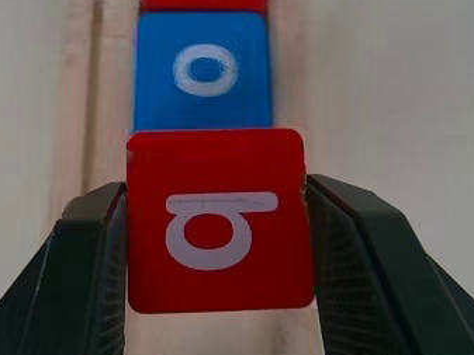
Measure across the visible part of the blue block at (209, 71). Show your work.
True size ≈ 3.0 cm
Endpoints: (137, 71), (269, 71)
Size in the image = 269 - 137 = 132 px
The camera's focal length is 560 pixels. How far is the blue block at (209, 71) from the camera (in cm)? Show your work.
Distance = focal length * true size / size in the image = 560 * 3.0 / 132 = 12.7 cm
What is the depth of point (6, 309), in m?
0.065
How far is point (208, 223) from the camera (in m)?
0.095
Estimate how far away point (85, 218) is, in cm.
7.9
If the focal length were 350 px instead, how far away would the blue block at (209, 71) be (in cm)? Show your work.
Distance = focal length * true size / size in the image = 350 * 3.0 / 132 = 8.0 cm
